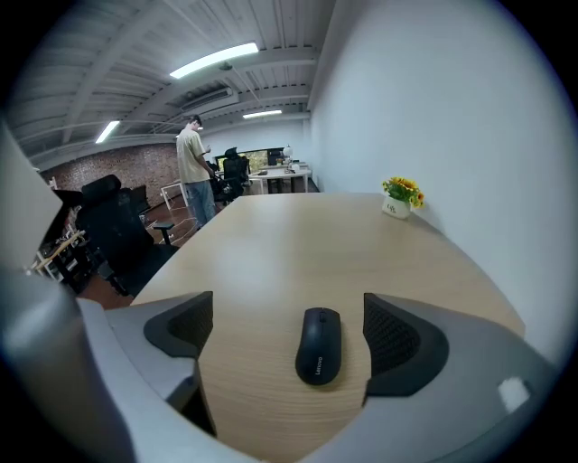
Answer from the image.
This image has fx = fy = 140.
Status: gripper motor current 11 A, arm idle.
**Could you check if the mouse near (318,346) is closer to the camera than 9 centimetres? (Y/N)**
N

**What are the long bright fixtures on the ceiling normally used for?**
Lighting the room

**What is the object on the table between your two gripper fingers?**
It is a black computer mouse.

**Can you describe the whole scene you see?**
I'm looking across a light wooden table in an office-like room, with a black mouse between my gripper fingers and a small pot of yellow flowers near the white wall. A person in a light shirt and jeans stands beyond the table on the left, near black office chairs. Further back there is another desk, a brick wall and a ceiling with bright strip lights.

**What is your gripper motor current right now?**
My gripper motor current is 11 A.

